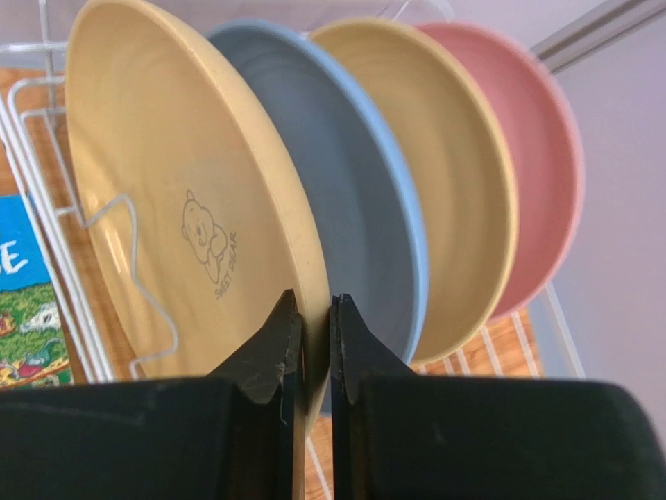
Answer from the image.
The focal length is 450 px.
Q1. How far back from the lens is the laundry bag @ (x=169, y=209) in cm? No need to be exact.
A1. Not in frame

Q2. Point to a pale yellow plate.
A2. (x=182, y=187)

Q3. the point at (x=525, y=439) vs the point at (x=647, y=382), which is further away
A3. The point at (x=647, y=382)

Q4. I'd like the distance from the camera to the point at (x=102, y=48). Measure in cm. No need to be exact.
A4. 16 cm

